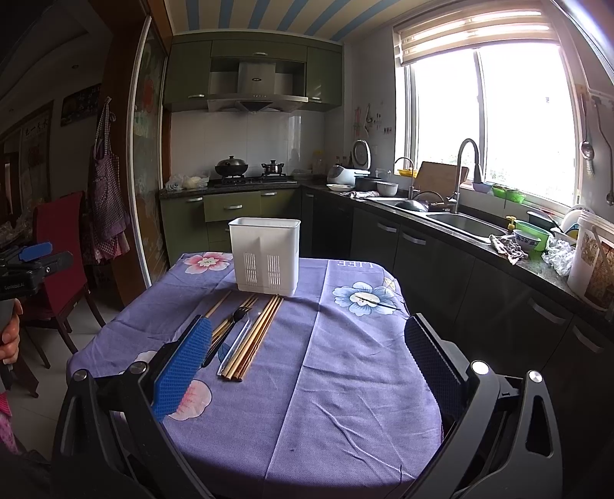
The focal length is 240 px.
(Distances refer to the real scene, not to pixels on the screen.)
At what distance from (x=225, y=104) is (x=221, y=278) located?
2.035 m

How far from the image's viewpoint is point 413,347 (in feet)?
0.312

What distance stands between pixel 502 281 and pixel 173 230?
2.221 m

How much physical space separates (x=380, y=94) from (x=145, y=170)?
203.1 cm

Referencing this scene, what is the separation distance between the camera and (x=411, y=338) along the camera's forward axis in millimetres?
98

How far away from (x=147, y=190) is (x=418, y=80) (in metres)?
2.324

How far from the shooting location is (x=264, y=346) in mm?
372

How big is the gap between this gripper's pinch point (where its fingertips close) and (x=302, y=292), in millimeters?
409

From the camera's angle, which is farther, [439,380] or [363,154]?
[363,154]

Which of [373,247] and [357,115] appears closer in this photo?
[373,247]

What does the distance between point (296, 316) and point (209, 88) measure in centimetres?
221.7

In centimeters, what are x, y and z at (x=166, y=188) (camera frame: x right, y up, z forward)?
(-129.2, 60.7, 187.1)

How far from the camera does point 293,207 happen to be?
2.146m

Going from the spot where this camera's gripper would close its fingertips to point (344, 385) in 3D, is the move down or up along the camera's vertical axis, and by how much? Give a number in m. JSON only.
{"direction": "down", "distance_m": 0.151}

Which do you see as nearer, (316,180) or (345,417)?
(345,417)

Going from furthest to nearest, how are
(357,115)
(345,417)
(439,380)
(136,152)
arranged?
(357,115) → (136,152) → (345,417) → (439,380)

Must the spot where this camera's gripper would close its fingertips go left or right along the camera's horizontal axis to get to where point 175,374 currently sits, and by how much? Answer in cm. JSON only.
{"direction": "left", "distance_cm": 5.2}

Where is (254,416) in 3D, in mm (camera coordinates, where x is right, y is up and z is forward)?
(-64, -206, 243)

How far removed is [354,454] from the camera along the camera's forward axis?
19.3cm

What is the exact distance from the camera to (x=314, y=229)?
1.950 metres

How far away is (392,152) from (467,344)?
155.4 centimetres

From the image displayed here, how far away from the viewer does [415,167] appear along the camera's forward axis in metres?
1.675

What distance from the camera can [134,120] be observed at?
1071mm

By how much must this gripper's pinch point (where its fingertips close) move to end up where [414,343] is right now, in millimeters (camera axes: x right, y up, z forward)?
(49, -5, -34)

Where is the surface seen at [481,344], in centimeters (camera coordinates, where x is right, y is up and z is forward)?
(61.3, -31.6, 60.8)

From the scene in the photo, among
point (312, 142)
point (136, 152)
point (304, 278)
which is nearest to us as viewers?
point (304, 278)

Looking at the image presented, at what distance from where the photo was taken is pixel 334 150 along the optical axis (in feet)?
7.820
